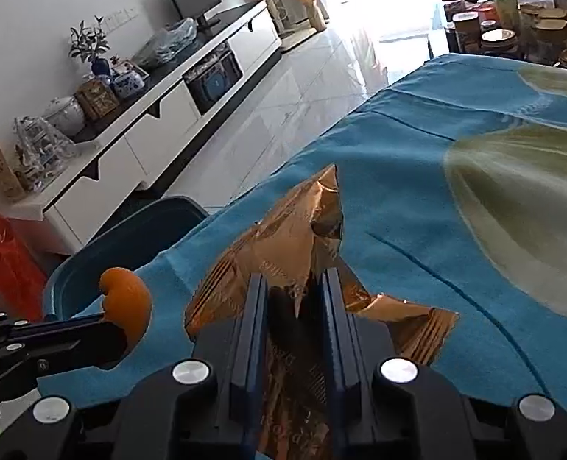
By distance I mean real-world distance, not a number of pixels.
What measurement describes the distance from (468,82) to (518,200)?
0.161m

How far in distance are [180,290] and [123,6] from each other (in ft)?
7.681

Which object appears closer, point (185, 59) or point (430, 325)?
point (430, 325)

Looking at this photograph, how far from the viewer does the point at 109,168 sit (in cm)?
171.6

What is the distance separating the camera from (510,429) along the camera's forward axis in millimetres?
70

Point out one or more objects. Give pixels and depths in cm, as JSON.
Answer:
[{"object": "peel", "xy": [124, 293], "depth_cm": 19.7}, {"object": "TV cabinet", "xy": [154, 123], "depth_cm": 190.4}, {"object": "crumpled golden-brown snack wrapper", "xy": [286, 249], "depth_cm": 13.2}]

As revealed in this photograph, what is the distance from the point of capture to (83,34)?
6.042ft

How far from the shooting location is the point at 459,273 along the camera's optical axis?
0.712 feet

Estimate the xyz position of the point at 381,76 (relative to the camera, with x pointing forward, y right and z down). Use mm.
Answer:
(2133, 490, -758)

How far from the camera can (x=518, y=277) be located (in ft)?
0.654

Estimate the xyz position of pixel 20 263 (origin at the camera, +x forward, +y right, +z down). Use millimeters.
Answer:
(1384, -912, 138)

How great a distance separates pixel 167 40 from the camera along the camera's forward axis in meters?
2.189

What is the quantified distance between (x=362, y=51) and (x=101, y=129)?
5.165 feet

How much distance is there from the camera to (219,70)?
89.13 inches

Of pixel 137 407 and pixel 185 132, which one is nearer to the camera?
pixel 137 407

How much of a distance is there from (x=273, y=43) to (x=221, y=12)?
0.420 m

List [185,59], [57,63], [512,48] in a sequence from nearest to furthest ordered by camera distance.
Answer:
[512,48] < [57,63] < [185,59]

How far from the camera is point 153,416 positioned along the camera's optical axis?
70 millimetres
